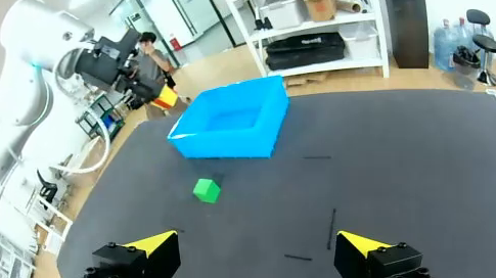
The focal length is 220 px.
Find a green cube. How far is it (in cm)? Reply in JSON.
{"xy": [207, 190], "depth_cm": 35.0}
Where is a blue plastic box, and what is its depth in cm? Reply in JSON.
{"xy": [233, 121], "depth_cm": 50.3}
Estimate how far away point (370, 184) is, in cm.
27.6
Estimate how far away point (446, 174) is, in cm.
22.9
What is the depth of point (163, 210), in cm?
40.2
